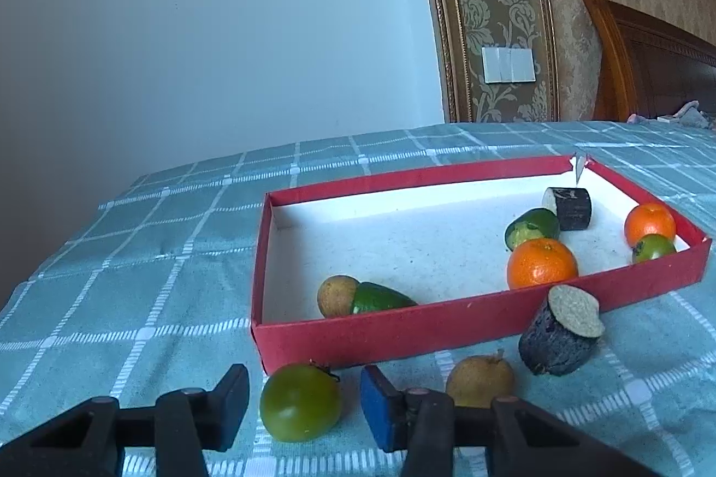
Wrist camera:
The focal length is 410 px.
Q1. If the dark cut cylinder at (561, 331) were mistakenly moved to exactly where the green tomato at (299, 402) is, would it shift to the right or left?
A1. left

Q2. If a divider were set up midway between the brown fruit at (337, 297) and the dark cut cylinder at (561, 331), which compartment would the dark cut cylinder at (561, 331) end up in, from the camera's view: right or left?
A2. right

